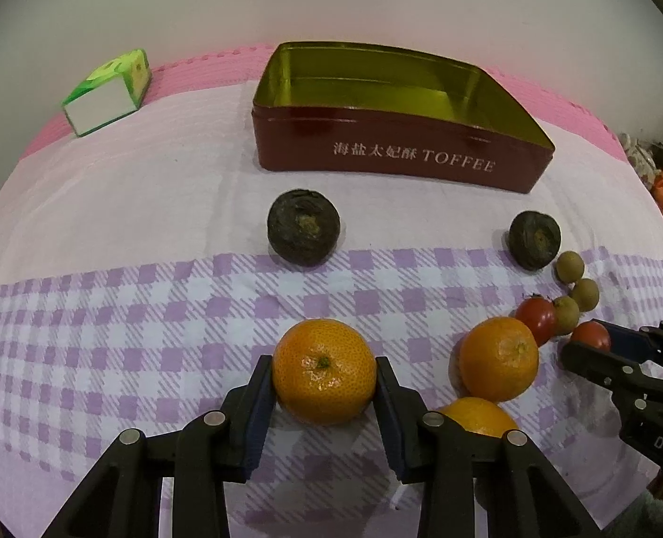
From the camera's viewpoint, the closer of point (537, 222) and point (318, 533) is point (318, 533).
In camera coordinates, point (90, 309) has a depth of 13.2 centimeters.
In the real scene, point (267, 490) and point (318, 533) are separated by 3.0 centimeters, point to point.
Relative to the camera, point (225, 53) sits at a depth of 34.8 centimeters.
